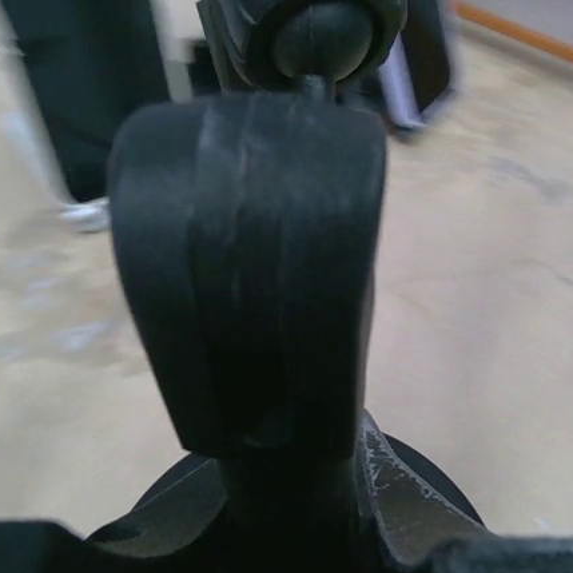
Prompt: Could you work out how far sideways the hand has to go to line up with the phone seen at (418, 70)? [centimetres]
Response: 5.8 cm right

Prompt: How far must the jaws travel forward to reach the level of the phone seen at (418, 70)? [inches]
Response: 12.3 in

